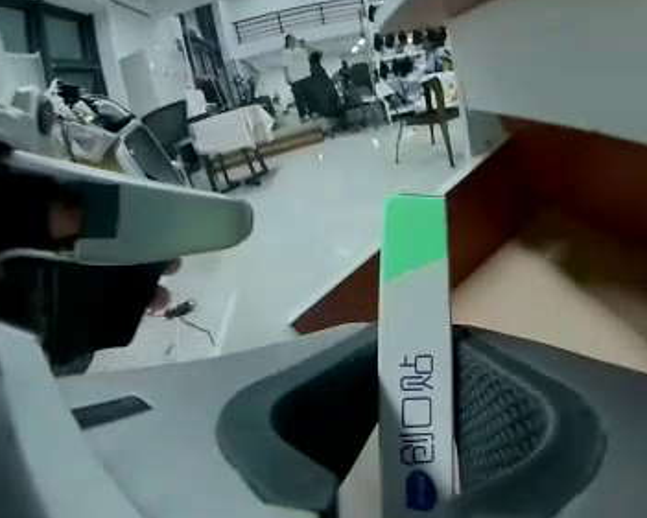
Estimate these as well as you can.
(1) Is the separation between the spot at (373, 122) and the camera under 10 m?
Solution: yes
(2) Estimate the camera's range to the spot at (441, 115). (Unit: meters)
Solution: around 1.57 m
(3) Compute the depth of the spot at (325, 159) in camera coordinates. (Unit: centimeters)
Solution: around 296 cm
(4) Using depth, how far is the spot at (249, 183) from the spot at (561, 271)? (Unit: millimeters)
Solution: around 3139 mm
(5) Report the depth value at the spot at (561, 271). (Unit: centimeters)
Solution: around 20 cm
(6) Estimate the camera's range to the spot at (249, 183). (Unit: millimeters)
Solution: around 3054 mm
